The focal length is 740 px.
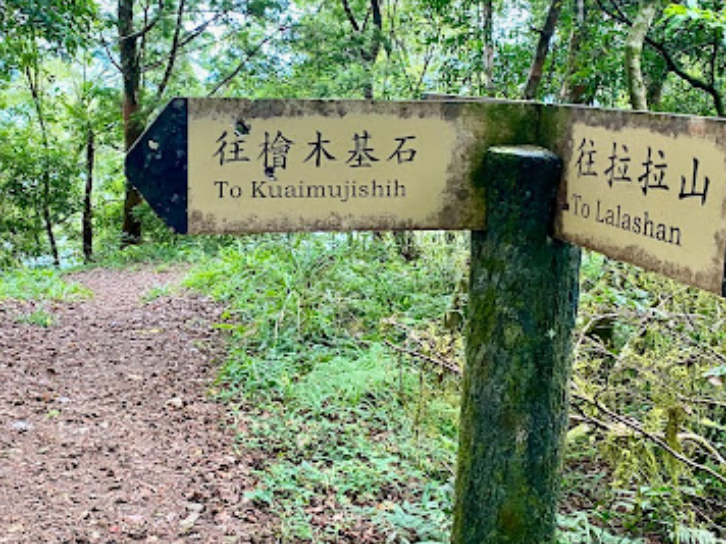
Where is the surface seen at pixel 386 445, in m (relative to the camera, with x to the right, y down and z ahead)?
(0.12, 0.98, 4.33)

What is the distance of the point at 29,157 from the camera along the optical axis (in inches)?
505

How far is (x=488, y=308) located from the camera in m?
1.74

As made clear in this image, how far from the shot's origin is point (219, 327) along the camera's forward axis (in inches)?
252

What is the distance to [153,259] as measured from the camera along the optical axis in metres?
12.2

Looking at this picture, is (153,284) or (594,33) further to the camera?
(153,284)

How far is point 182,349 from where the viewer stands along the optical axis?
6.27 meters

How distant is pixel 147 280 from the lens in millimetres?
9966

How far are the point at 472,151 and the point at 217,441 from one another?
10.7ft

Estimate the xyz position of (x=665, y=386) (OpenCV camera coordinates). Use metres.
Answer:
(1.22, 0.45, 3.16)

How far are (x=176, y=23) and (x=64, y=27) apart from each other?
750 cm

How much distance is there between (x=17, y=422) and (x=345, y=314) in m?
2.76

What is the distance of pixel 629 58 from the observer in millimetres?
3126

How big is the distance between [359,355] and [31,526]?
2583 millimetres

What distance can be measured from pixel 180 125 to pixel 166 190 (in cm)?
15

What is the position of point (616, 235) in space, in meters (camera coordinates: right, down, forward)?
(0.51, -0.08, 1.54)

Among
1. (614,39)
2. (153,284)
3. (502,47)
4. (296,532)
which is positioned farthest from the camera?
(153,284)

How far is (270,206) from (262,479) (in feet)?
8.77

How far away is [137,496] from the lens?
12.8ft

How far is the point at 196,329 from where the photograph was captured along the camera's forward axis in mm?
6829

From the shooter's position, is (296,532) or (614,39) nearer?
(296,532)

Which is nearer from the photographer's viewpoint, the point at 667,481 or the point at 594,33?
the point at 667,481

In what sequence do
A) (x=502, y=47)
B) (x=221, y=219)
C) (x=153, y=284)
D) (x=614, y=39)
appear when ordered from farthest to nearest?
(x=153, y=284) → (x=502, y=47) → (x=614, y=39) → (x=221, y=219)
